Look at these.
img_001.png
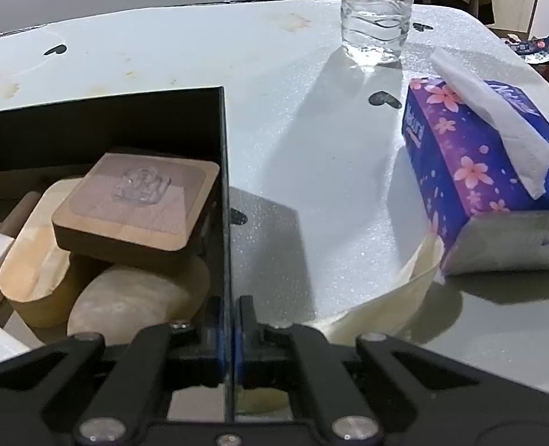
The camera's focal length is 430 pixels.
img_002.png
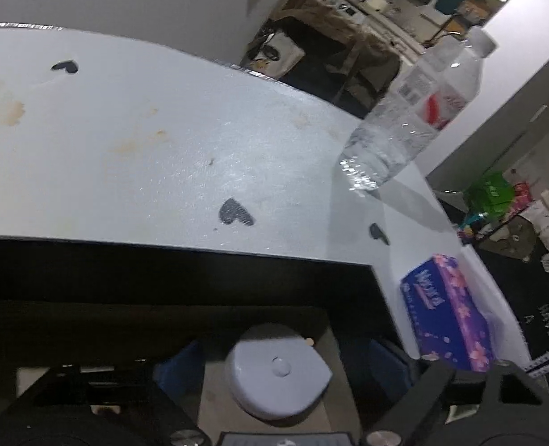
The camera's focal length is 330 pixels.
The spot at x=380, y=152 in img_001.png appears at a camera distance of 285 millimetres.
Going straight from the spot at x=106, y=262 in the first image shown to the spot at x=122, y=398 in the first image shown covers 146 millimetres.
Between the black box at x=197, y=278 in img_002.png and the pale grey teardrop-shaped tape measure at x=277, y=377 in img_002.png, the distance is 69 millimetres.
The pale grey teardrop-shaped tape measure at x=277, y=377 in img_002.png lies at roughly 155 millimetres from the camera.
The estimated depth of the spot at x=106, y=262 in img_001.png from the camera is 197 millimetres.
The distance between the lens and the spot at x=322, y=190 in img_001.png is 259 millimetres.
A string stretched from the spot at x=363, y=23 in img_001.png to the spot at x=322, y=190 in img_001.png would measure 190 millimetres.
